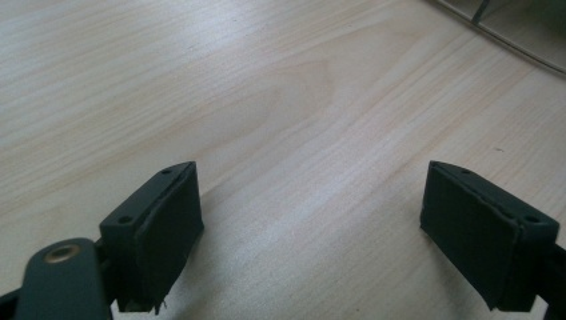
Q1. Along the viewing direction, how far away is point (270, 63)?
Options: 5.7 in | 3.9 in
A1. 5.7 in

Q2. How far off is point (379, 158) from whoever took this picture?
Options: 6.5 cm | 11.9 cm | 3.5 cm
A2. 11.9 cm

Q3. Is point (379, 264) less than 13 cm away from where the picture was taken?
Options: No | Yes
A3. Yes

